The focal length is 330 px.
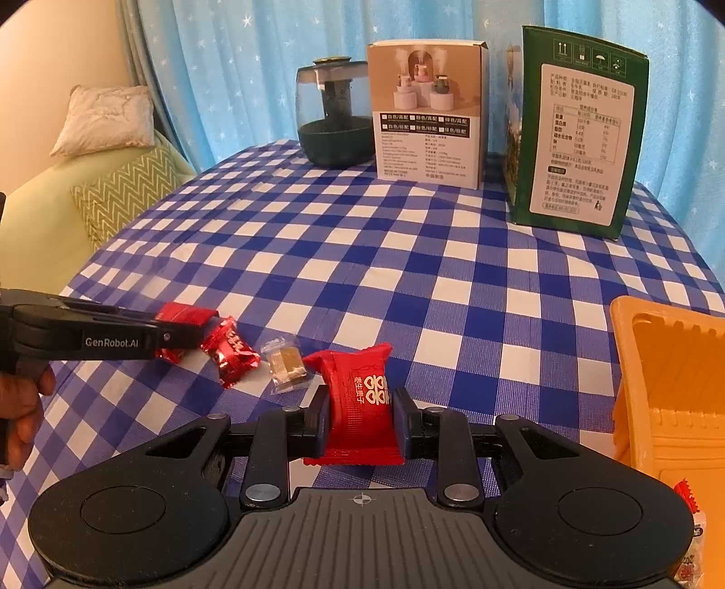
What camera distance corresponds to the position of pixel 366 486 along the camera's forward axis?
0.156m

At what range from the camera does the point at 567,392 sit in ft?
0.578

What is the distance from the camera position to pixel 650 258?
0.829ft

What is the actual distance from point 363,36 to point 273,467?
767 mm

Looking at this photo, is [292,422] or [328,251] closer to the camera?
[292,422]

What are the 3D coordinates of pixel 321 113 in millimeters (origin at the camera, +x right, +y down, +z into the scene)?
(-56, -291, 432)

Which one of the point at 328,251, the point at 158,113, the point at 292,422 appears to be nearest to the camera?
the point at 292,422

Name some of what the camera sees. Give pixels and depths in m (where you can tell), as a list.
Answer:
- orange tray (635, 363): 0.114 m
- shiny red candy (231, 351): 0.209 m
- clear-wrapped tan sweet (287, 363)

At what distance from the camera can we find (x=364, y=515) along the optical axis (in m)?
0.051

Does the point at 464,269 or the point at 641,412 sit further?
the point at 464,269

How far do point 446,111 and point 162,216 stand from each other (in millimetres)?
404

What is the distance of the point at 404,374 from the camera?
0.662 ft

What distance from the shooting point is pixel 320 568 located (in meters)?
0.039

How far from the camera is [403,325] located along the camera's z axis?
0.752 feet

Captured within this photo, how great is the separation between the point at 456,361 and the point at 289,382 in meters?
0.103

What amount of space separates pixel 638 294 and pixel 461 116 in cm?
25.8

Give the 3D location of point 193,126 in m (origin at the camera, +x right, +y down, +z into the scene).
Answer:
(-0.634, -0.709, 1.036)

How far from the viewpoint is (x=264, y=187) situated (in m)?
0.433
